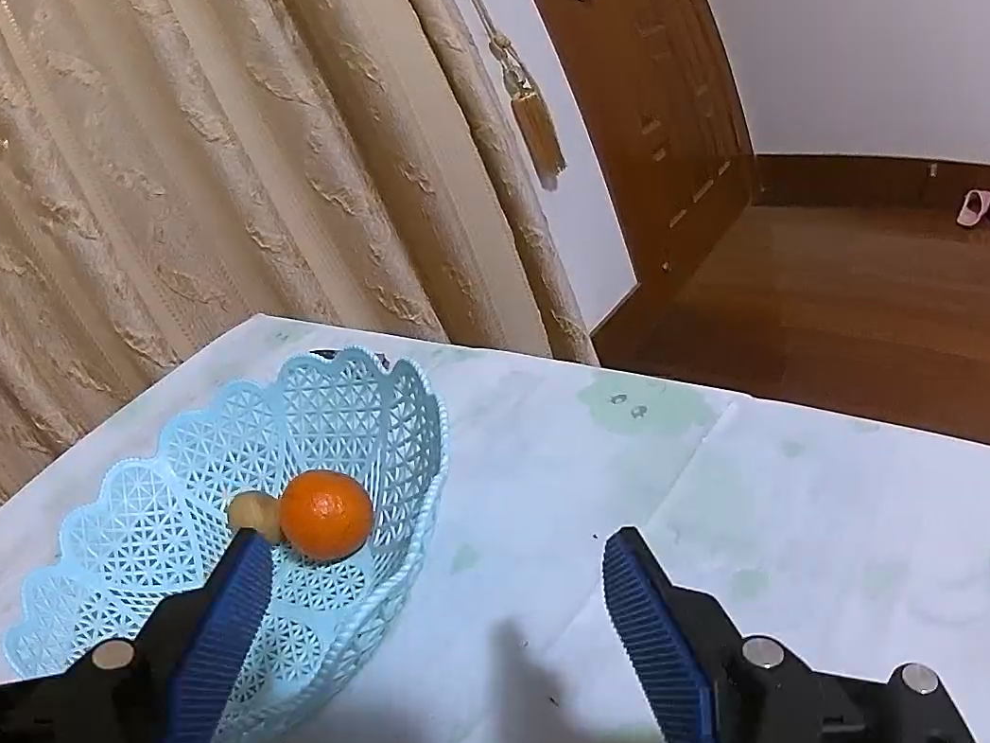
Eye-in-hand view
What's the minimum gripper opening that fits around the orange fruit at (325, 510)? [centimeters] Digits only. 3.7
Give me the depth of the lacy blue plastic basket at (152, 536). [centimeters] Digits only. 27.3
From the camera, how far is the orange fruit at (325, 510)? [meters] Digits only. 0.218
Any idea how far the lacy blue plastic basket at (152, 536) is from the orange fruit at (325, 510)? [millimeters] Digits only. 122
